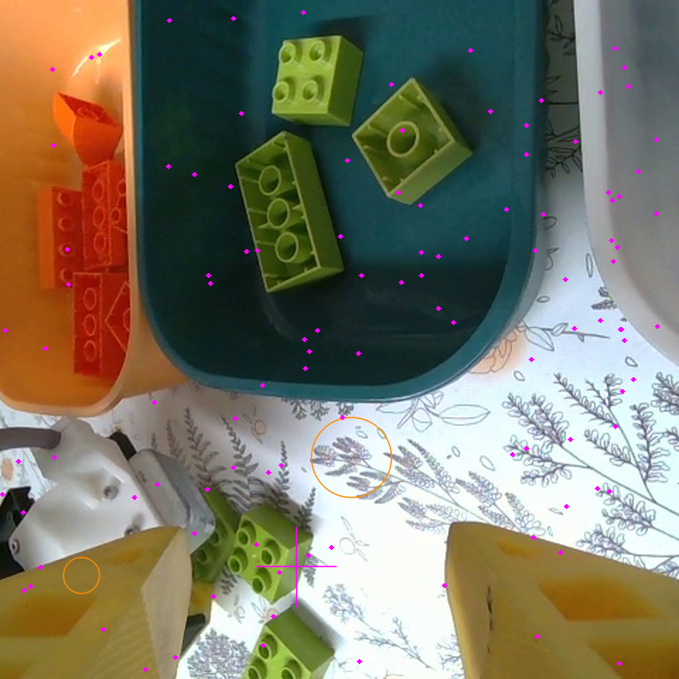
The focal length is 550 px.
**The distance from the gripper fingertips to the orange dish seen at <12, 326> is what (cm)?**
32.0 centimetres

